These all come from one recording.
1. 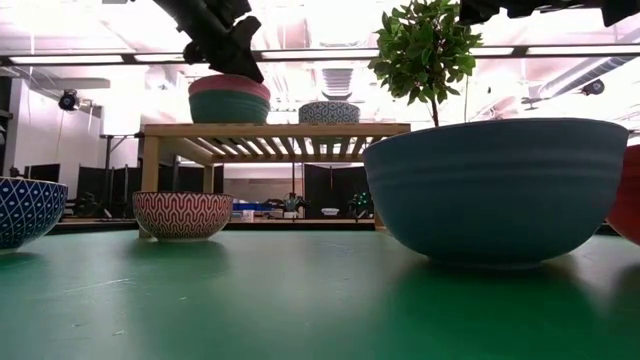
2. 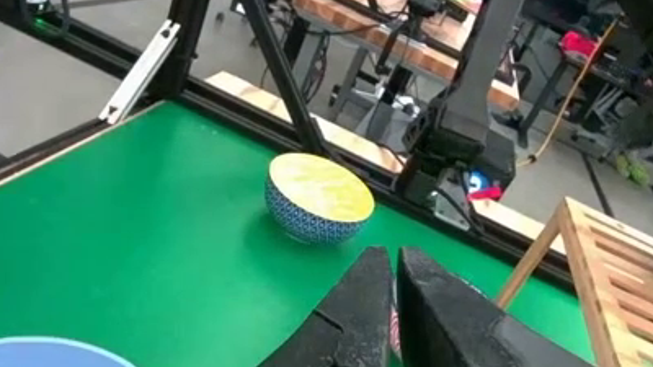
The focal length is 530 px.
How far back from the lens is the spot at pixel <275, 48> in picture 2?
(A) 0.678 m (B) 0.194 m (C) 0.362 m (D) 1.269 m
(A) 0.678 m
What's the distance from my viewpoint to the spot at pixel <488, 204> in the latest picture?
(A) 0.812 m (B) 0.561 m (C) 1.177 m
(A) 0.812 m
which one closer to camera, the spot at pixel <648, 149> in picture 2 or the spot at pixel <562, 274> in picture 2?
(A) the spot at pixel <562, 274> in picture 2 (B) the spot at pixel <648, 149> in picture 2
(B) the spot at pixel <648, 149> in picture 2
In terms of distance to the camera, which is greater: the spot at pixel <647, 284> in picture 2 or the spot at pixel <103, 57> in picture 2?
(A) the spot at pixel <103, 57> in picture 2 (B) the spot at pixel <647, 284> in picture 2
(A) the spot at pixel <103, 57> in picture 2
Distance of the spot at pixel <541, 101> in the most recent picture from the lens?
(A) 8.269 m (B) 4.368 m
(B) 4.368 m
